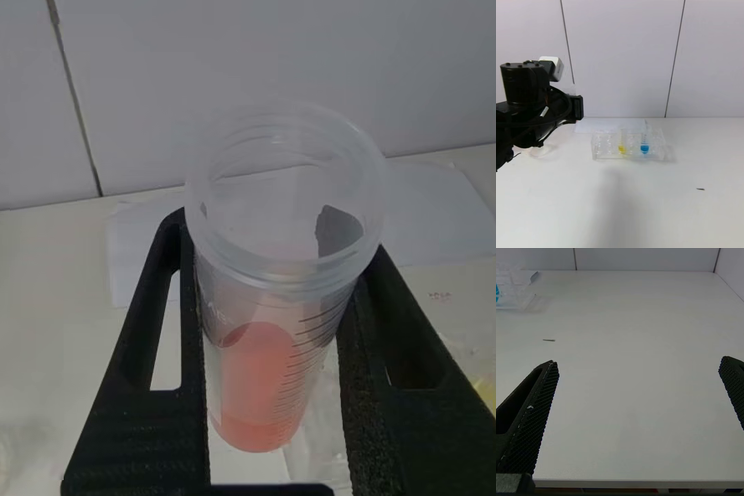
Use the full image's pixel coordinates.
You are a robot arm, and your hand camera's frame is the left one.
Operator: Which is farther away in this picture, pixel (258,79) or pixel (282,380)?
Robot: Pixel (258,79).
Operator: how far away is pixel (335,285) from pixel (490,363)
Answer in centimetres.
Robot: ~29.9cm.
Operator: Is pixel (111,313) less than 20cm from the camera? True or false?
Robot: False.
